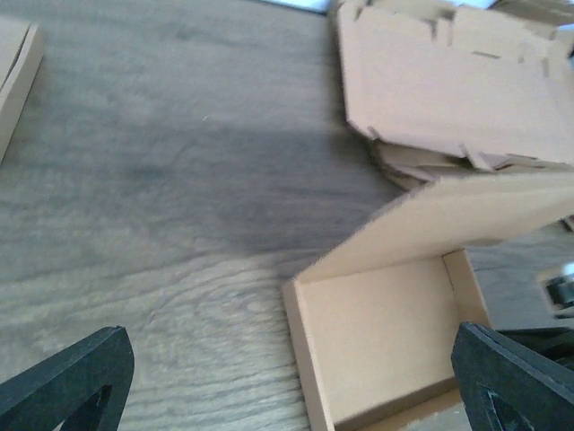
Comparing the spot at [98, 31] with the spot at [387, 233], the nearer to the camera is the spot at [387, 233].
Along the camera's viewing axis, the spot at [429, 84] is 486 mm out.
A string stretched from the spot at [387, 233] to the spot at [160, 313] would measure 188 mm.
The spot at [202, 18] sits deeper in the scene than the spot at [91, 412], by 354 mm.
